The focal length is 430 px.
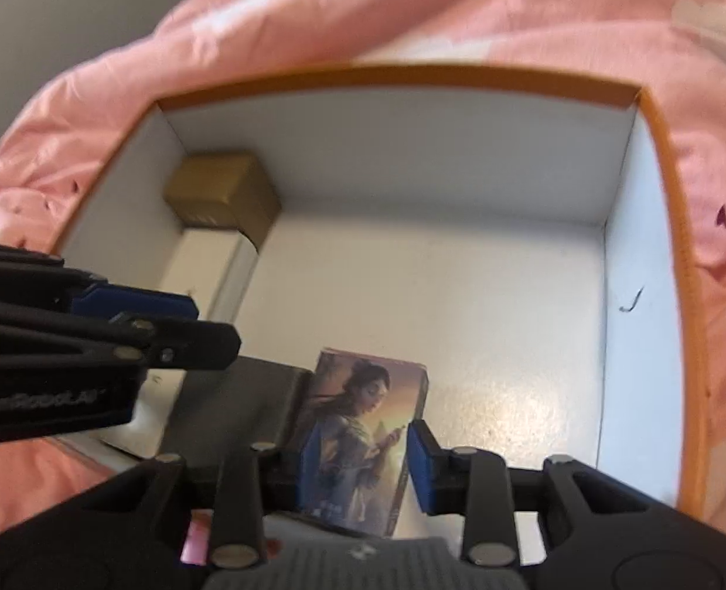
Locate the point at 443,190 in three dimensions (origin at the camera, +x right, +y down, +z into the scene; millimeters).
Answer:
(51, -67, 273)

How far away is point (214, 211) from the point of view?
10.66 inches

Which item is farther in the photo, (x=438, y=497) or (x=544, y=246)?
(x=544, y=246)

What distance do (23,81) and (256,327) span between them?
4.460ft

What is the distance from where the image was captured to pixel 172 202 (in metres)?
0.28

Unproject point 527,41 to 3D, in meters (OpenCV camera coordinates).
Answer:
(0.122, -0.194, 0.276)

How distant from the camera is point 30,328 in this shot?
0.09 meters

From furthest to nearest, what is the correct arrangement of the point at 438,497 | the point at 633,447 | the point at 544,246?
the point at 544,246, the point at 633,447, the point at 438,497

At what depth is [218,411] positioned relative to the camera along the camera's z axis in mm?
217

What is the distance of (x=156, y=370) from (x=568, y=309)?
246 mm

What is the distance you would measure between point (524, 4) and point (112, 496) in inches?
16.31

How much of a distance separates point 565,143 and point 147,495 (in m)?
0.24

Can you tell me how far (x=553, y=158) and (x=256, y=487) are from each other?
0.23 m

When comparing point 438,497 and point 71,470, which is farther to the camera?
point 71,470

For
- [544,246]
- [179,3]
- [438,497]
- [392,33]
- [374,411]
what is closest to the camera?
[438,497]

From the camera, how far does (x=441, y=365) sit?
236mm

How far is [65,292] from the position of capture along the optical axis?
13.9 cm

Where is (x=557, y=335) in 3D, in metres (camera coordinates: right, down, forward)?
(0.109, 0.021, 0.229)

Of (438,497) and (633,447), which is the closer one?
(438,497)

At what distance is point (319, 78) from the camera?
22.0 cm

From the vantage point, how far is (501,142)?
226mm

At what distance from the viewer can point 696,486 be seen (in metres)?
0.09

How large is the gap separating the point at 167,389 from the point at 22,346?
158 mm
